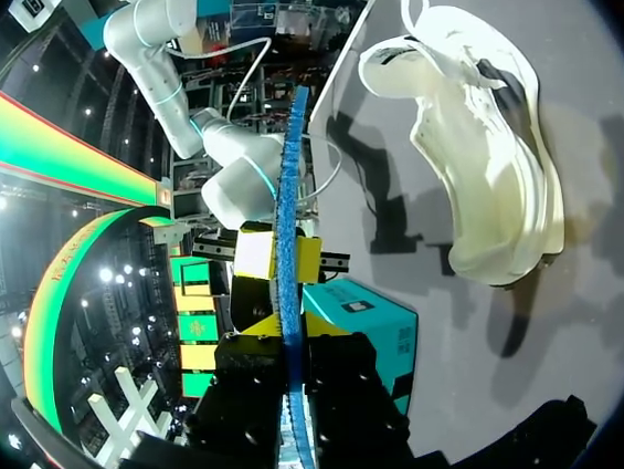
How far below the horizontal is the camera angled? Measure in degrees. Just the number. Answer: 12
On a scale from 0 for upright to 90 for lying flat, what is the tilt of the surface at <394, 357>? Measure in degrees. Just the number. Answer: 0
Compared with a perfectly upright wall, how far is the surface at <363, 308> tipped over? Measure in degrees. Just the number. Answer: 1
